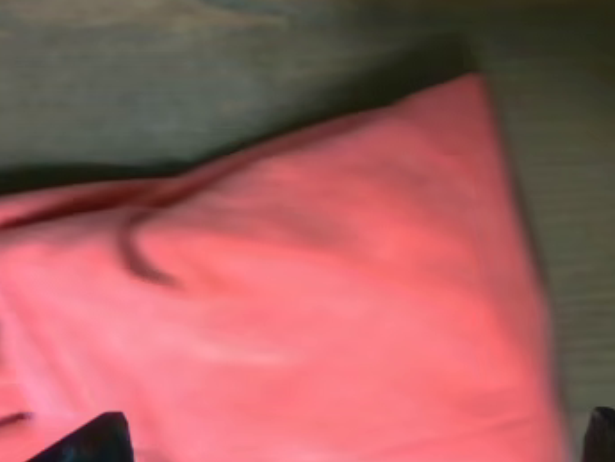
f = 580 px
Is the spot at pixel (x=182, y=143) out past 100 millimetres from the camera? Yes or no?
Yes

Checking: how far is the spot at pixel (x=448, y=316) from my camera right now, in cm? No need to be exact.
21 centimetres, roughly.

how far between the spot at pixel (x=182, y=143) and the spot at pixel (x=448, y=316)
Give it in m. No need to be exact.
Around 0.12 metres, point to point.

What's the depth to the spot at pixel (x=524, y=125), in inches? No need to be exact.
Depth: 9 inches.

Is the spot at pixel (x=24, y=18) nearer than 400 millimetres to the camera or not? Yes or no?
Yes

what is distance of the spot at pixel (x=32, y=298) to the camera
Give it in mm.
Roughly 213 millimetres.

